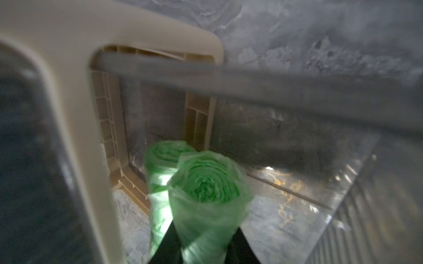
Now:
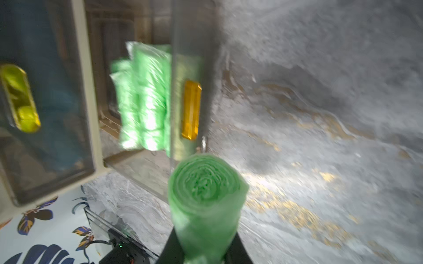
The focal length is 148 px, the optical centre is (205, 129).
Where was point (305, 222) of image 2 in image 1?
out of view
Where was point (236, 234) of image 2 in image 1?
on the gripper
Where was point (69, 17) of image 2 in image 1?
[65, 180]
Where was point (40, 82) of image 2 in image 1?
out of view
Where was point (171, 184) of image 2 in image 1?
moved
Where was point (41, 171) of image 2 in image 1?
out of view
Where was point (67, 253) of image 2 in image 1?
out of view
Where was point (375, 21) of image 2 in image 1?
out of view
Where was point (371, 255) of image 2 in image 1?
out of view
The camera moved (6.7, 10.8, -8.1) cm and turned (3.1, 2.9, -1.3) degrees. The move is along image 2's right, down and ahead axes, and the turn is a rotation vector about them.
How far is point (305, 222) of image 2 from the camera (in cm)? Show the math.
Match in image 1: out of view, so can't triangulate
Estimated depth ≈ 15.1 cm
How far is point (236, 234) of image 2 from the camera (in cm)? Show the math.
Match in image 1: it moves with the camera, so can't triangulate
Estimated depth ≈ 6.9 cm
